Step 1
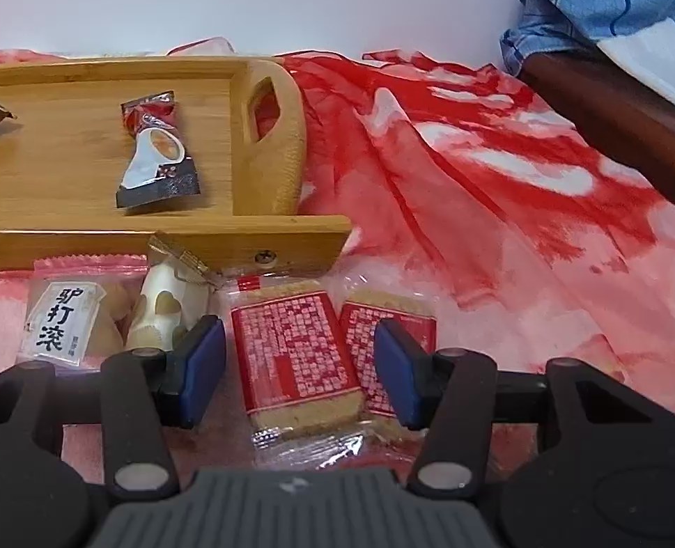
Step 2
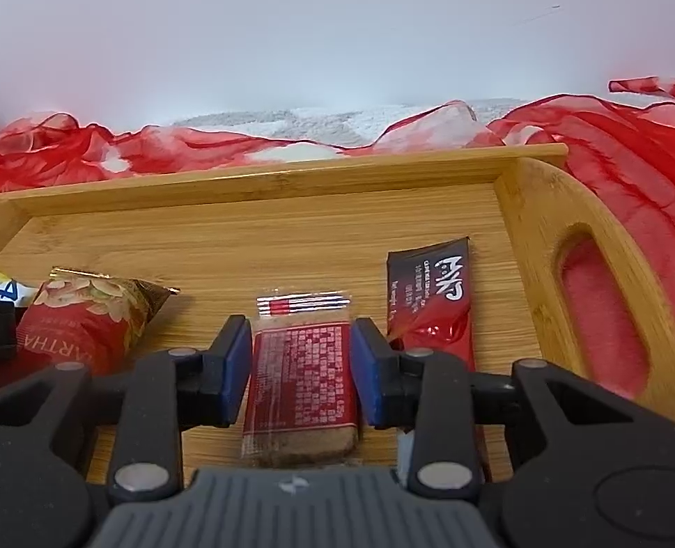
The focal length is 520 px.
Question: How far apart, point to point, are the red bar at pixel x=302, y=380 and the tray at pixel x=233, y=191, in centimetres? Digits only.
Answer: 15

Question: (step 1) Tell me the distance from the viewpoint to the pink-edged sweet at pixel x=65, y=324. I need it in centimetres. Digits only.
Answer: 14

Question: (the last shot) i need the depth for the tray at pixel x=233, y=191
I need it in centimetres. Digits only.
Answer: 29

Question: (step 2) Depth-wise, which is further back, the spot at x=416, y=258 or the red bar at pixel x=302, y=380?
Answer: spot at x=416, y=258

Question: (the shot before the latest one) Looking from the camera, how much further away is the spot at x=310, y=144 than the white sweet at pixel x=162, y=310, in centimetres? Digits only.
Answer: 15

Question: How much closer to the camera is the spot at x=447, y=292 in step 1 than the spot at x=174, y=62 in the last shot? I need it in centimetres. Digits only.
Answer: 28

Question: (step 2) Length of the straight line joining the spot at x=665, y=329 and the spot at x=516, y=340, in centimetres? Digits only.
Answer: 6

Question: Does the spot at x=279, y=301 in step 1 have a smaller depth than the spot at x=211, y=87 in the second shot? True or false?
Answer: True.

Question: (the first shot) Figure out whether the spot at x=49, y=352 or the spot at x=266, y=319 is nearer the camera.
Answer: spot at x=49, y=352

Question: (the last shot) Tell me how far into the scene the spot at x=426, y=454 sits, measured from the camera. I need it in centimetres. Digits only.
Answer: 7

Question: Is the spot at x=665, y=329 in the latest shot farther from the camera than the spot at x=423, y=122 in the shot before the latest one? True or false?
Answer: False.

